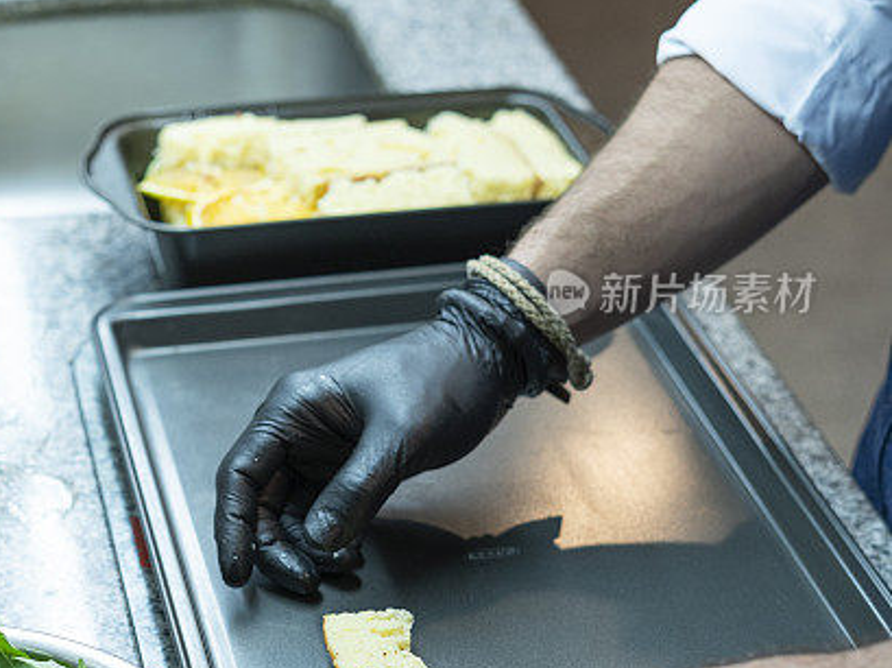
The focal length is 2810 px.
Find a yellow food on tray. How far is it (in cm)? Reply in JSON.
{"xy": [350, 167], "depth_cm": 166.0}
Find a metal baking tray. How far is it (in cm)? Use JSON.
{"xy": [332, 232], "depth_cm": 160.8}
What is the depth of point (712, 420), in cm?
152.2
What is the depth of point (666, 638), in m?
1.376
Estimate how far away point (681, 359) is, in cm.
156.9
